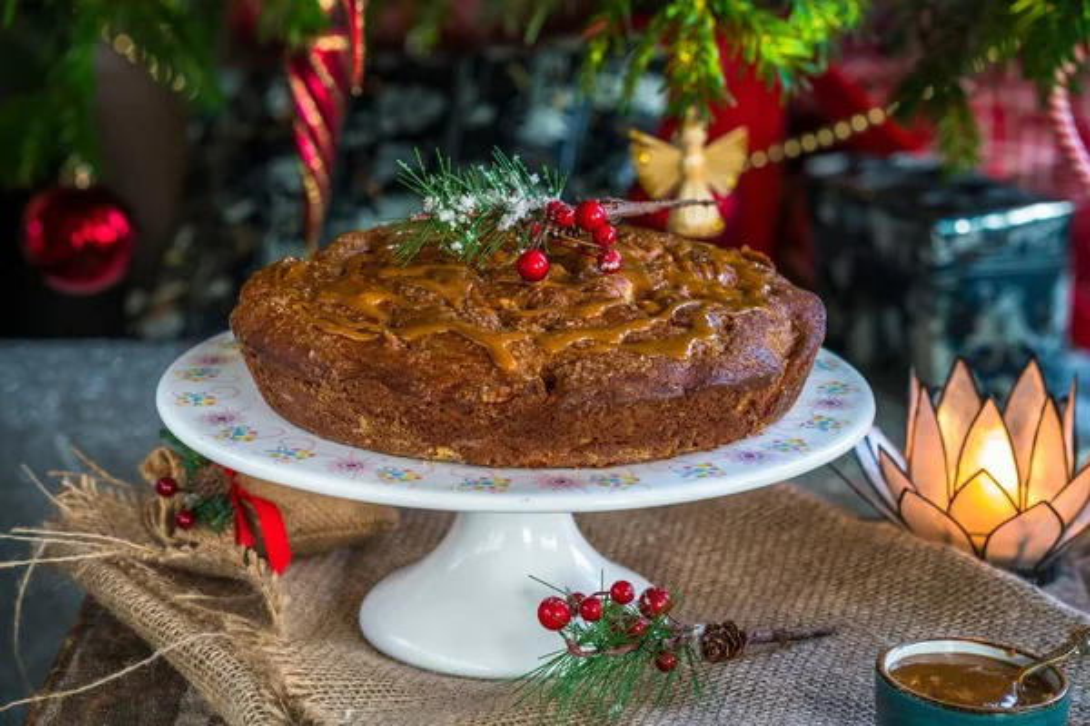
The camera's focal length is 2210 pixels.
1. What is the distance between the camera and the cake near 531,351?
89.0 centimeters
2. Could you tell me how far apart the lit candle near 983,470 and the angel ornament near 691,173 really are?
22.2 centimeters
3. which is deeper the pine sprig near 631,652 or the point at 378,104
The point at 378,104
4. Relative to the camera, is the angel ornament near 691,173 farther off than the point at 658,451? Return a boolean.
True
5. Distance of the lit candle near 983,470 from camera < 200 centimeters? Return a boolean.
True
